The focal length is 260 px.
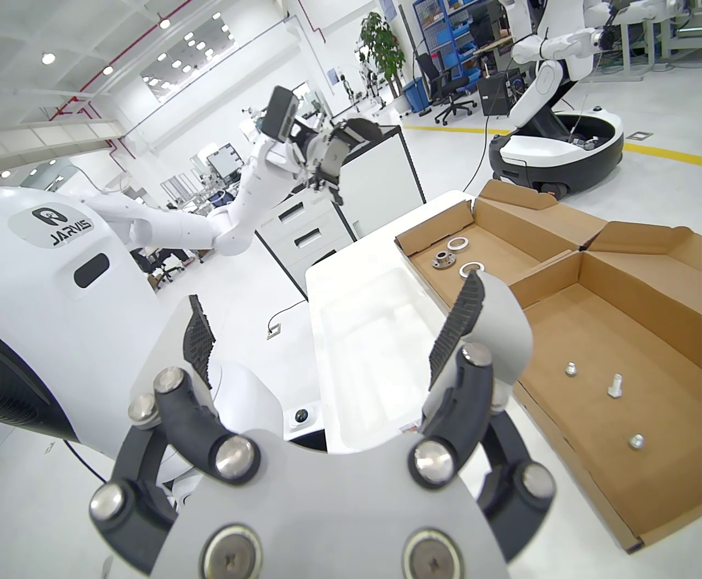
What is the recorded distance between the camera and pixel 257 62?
5.35 meters

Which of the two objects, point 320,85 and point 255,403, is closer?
point 255,403

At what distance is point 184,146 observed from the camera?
587.8 cm

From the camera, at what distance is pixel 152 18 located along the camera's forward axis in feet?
14.60

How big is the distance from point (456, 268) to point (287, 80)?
6736mm

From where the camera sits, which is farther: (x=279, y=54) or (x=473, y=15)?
(x=279, y=54)

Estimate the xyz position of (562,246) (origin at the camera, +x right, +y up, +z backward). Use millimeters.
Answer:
(394, 61, -434)

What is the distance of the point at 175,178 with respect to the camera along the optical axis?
565.9 cm

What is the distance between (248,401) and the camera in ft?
1.61

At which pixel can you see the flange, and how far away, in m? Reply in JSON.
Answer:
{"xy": [442, 257], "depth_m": 0.622}

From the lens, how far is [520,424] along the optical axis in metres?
0.33

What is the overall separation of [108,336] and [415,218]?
819 mm

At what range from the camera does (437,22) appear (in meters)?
4.13

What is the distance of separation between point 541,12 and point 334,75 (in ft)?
17.95

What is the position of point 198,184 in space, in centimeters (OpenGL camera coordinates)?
(-317.3, 221.4, -598.2)

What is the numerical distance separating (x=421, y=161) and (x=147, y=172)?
243.08 inches

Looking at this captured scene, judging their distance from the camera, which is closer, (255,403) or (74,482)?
(255,403)

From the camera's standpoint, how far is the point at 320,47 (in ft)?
16.99
